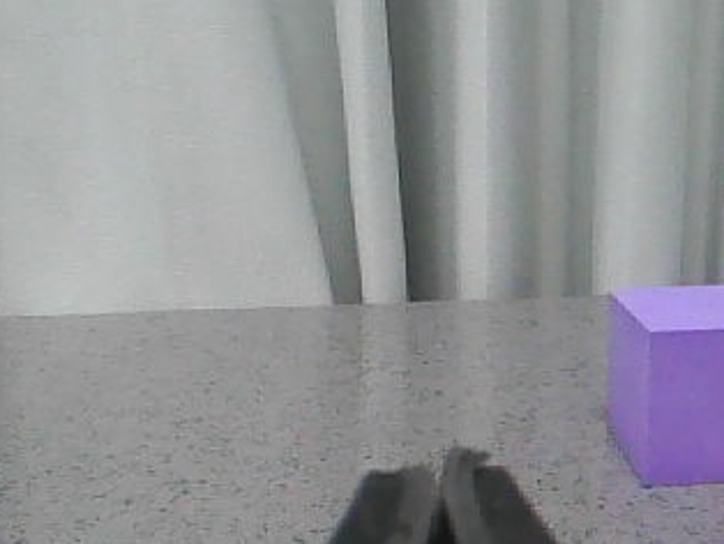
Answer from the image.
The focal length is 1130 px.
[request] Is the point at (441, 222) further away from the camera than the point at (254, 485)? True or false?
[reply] true
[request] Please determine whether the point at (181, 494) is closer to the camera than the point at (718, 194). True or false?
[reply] true
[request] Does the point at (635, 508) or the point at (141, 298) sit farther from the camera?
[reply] the point at (141, 298)
